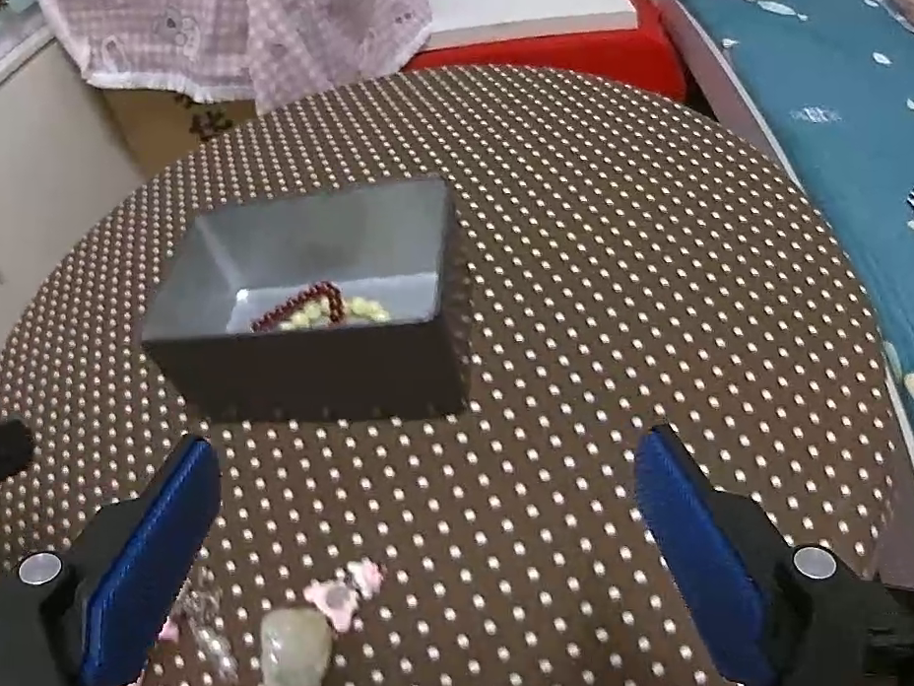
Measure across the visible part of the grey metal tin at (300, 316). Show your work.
Physical size ≈ 11.6 cm
Opposite edges: (290, 195), (310, 421)
Apparent size = √((310 − 290)² + (421 − 195)²) = 227 px
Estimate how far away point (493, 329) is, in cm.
30.5
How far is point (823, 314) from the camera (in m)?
0.261
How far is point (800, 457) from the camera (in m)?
0.216
